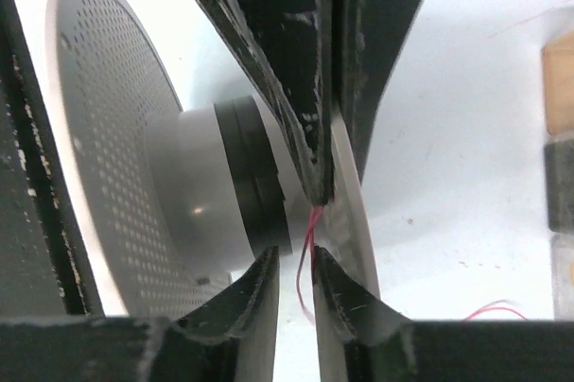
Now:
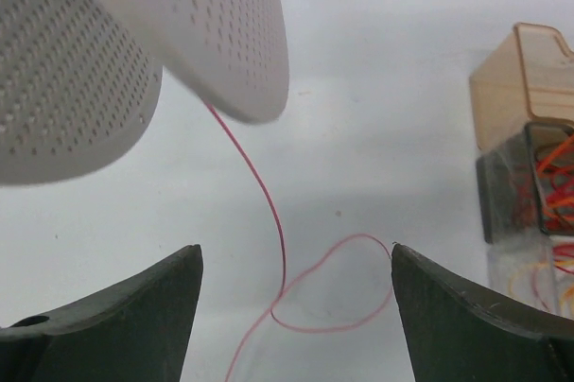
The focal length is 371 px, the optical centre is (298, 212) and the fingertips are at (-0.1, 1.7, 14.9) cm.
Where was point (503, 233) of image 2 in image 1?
[571, 227]
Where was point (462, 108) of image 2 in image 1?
[533, 87]
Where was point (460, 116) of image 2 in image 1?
[530, 98]
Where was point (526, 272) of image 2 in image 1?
out of view
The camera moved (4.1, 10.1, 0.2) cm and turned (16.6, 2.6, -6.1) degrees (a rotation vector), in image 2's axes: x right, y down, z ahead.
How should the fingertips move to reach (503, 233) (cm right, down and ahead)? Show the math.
Match in image 1: (571, 227)
Lens distortion: small
Corrected for the turn = (571, 227) rotated by (-16.6, -2.6, 6.1) degrees = (554, 367)
Shift in y = 367 - 233 = 134 px
Pixels from centre = 367 - 212 = 155 px
Depth = (focal length · move down - pixels from centre · move ahead) / shift = (371 · 10.1 - 155 · 0.2) / 134 = (3747.1 - 31) / 134 = 3716.1 / 134 = 27.7 cm
Right of the camera = (x - centre x) · depth / focal length = (503 - 298) · 27.7 / 371 = 15.3 cm
Down from the camera = (y - centre y) · depth / focal length = (233 - 212) · 27.7 / 371 = 1.6 cm
From the fingertips = (right, down, depth) - fingertips = (15.3, 1.6, 27.7) - (-0.1, 1.7, 14.9) = (15.4, -0.1, 12.8) cm
Between the fingers? no
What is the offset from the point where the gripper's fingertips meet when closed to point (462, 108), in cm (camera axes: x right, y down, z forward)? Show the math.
Match in image 1: (533, 87)
Lens distortion: small
Corrected for the turn = (533, 87) rotated by (-16.6, -2.6, 6.1) degrees = (506, 223)
Shift in y = 223 - 108 = 115 px
Pixels from centre = 223 - 212 = 11 px
Depth = (focal length · move down - pixels from centre · move ahead) / shift = (371 · 10.1 - 11 · 0.2) / 115 = (3747.1 - 2.2) / 115 = 3744.9 / 115 = 32.6 cm
Right of the camera ≈ 14.6 cm
Down from the camera ≈ -9.2 cm
From the fingertips = (right, down, depth) - fingertips = (14.6, -9.2, 32.6) - (-0.1, 1.7, 14.9) = (14.7, -10.9, 17.7) cm
Between the fingers? no
